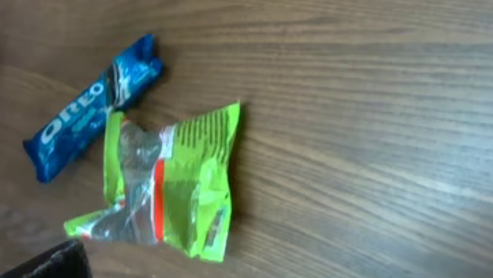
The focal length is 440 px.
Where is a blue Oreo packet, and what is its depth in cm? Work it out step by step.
Pixel: (64, 138)
Edges: (34, 164), (153, 55)
Size in the image = √((153 − 34)² + (164 − 55)²) = 161 px
Physical size ≈ 17.3 cm
Distance = focal length × physical size / size in the image = 440 × 17.3 / 161 = 47.3 cm
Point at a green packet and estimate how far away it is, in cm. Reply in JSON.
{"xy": [166, 179], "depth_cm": 37.3}
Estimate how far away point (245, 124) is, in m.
0.42
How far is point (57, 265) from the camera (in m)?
0.08
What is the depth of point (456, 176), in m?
0.34
